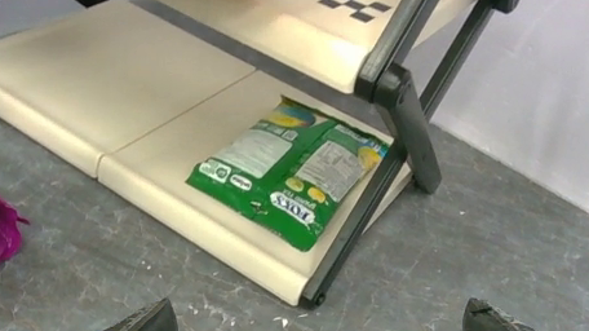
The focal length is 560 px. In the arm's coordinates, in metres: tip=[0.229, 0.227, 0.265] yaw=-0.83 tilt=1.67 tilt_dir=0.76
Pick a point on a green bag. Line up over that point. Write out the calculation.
Green bag: pixel (283, 176)
Where the gripper would land: below the picture
Gap right in the picture ≈ -0.001 m
Gap up in the picture ≈ 0.315 m
Picture right, in the arm's axes = (cos(yaw), sin(yaw)) = (cos(-0.83), sin(-0.83)) = (0.675, -0.738)
Picture up, in the arm's axes = (-sin(yaw), cos(yaw)) = (0.738, 0.675)
Move = gap right × picture right + gap up × picture up = -0.001 × (0.675, -0.738) + 0.315 × (0.738, 0.675) = (0.232, 0.213) m
Target = tip + move = (0.229, 0.227) + (0.232, 0.213) = (0.461, 0.440) m
Distance to move = √(0.232² + 0.213²) = 0.315 m
Already lined up (within 0.02 m)? 0.315 ≥ 0.02, so no
